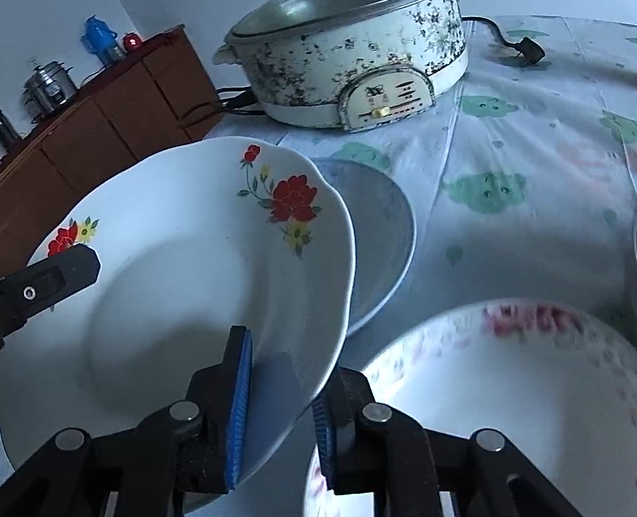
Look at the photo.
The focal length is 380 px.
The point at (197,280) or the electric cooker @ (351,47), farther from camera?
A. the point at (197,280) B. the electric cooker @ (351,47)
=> B
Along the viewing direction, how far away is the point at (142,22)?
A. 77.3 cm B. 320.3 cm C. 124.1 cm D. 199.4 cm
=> D
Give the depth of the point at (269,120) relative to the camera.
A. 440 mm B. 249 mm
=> A
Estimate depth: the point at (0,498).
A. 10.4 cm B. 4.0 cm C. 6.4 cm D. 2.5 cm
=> B
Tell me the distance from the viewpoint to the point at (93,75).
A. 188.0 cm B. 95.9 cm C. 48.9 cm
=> A
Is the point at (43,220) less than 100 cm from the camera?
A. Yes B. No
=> B
